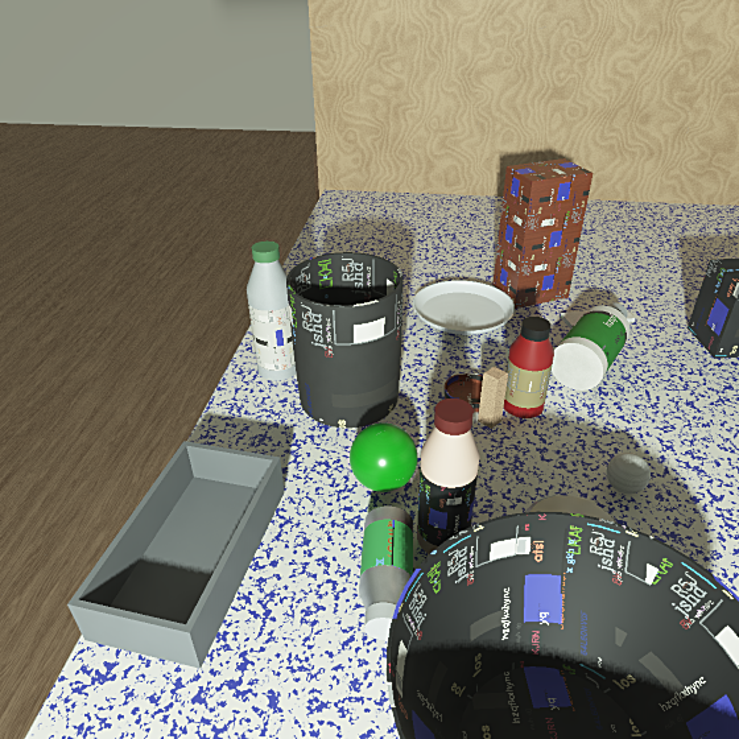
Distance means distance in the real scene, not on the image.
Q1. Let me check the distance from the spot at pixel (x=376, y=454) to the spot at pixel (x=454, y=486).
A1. 100 mm

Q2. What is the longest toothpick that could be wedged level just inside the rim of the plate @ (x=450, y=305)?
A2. 139 mm

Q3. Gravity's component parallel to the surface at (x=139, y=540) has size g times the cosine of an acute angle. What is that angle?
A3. 0 degrees

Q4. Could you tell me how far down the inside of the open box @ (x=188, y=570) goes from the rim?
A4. 42 mm

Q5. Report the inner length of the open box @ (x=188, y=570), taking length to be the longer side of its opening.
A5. 174 mm

